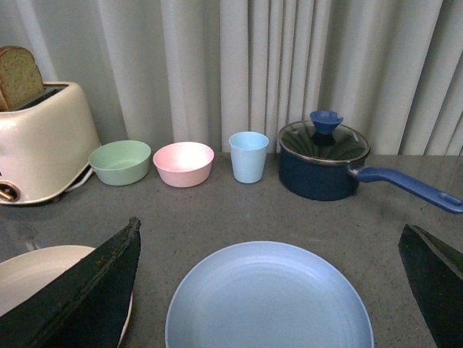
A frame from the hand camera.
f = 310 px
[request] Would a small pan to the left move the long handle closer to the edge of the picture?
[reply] yes
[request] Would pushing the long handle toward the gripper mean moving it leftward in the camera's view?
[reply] yes
